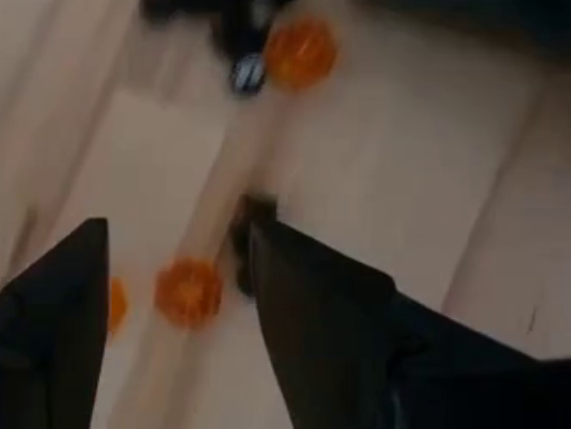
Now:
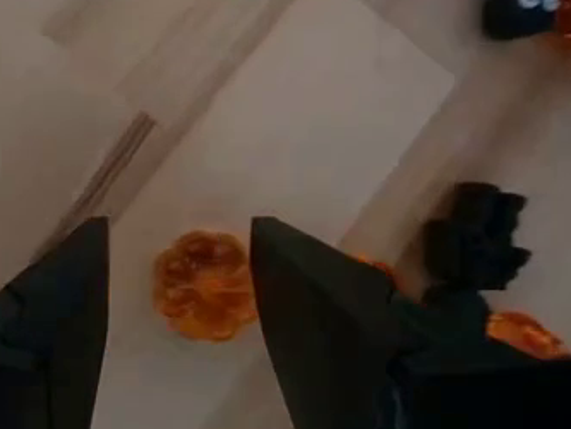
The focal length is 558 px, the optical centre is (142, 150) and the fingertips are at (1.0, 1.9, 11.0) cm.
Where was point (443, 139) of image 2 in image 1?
[229, 166]
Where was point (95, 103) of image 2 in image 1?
[0, 208]
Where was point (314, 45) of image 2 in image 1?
[127, 133]
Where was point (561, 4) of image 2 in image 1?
[268, 67]
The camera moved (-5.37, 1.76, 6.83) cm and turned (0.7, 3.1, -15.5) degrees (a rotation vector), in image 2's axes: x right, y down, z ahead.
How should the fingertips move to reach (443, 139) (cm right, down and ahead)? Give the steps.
Same point in image 1: (229, 166)
Lens distortion: small
With the camera's turn undone = (229, 166) rotated by (-0.7, -3.1, 15.5) degrees = (190, 191)
Parallax in x = 190 - 443 = -253 px
Pixels from centre = 190 - 142 = 48 px
Depth = (focal length * move right - pixels from centre * move ahead) / parallax = (558 * (-5.37) - 48 * 6.83) / (-253) = (-2996.46 - 327.84) / (-253) = -3324.3 / (-253) = 13.1 cm
Right of the camera = (x - centre x) * depth / focal length = (443 - 142) * 13.1 / 558 = 7.1 cm
Down from the camera = (y - centre y) * depth / focal length = (139 - 150) * 13.1 / 558 = -0.3 cm
Offset = (right, down, depth) - fingertips = (7.1, -0.3, 13.1) - (1.0, 1.9, 11.0) = (6.1, -2.2, 2.1) cm
Between the fingers? no
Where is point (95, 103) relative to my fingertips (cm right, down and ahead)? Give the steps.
Same point in image 1: (0, 208)
Lens distortion: small
With the camera's turn undone = (0, 208) rotated by (-0.7, -3.1, 15.5) degrees = (-44, 171)
Parallax in x = -44 - 95 = -139 px
Pixels from centre = -44 - 142 = -186 px
Depth = (focal length * move right - pixels from centre * move ahead) / parallax = (558 * (-5.37) - (-186) * 6.83) / (-139) = (-2996.46 - (-1270.38)) / (-139) = -1726.08 / (-139) = 12.4 cm
Right of the camera = (x - centre x) * depth / focal length = (95 - 142) * 12.4 / 558 = -1.0 cm
Down from the camera = (y - centre y) * depth / focal length = (103 - 150) * 12.4 / 558 = -1.0 cm
Offset = (right, down, depth) - fingertips = (-1.0, -1.0, 12.4) - (1.0, 1.9, 11.0) = (-2.0, -2.9, 1.4) cm
Between the fingers? no
